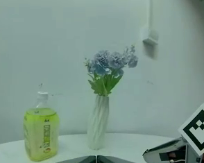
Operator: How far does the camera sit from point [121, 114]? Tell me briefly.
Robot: Estimated at 55.7cm.
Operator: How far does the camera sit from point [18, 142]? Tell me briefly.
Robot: Estimated at 28.3cm.
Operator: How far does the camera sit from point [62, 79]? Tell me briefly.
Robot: Estimated at 45.2cm.
